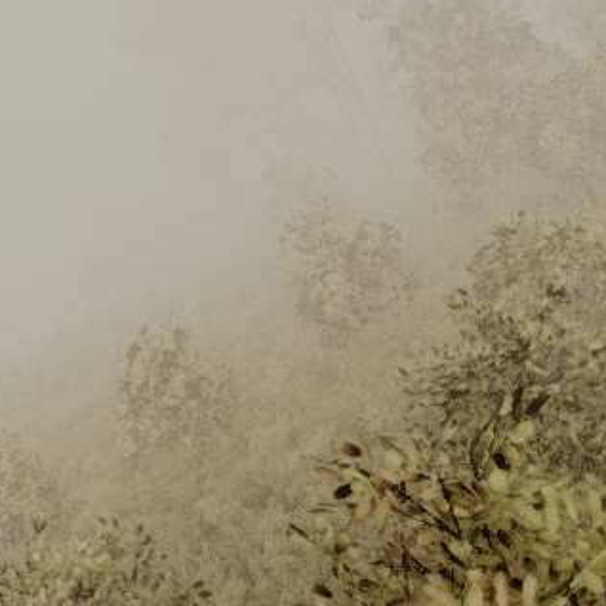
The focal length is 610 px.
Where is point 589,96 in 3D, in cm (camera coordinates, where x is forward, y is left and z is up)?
(1274, -557, 407)

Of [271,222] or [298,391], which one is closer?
[298,391]

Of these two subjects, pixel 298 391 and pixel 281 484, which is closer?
pixel 281 484

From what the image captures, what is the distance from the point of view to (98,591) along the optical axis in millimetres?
4685

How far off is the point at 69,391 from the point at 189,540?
302 inches

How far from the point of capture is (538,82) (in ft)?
44.3

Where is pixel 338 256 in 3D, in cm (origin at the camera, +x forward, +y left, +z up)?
(1169, -61, 88)

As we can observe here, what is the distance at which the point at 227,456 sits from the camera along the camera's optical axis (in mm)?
9121

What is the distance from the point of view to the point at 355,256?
40.5 ft

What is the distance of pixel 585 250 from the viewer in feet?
29.1

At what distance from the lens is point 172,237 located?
3064 cm

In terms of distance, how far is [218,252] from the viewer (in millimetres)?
22896

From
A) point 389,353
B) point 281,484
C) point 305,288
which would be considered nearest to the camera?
point 281,484

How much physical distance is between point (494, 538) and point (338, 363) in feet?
25.0

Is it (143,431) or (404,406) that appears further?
(143,431)

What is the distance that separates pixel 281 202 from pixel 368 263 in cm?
981

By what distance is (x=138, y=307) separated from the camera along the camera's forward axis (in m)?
20.2

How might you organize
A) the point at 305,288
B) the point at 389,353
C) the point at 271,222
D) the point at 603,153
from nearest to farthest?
1. the point at 389,353
2. the point at 305,288
3. the point at 603,153
4. the point at 271,222

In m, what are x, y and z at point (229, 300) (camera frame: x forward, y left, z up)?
(16.96, 2.13, 0.07)

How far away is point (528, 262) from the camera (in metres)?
8.52

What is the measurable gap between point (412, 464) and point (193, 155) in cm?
3067
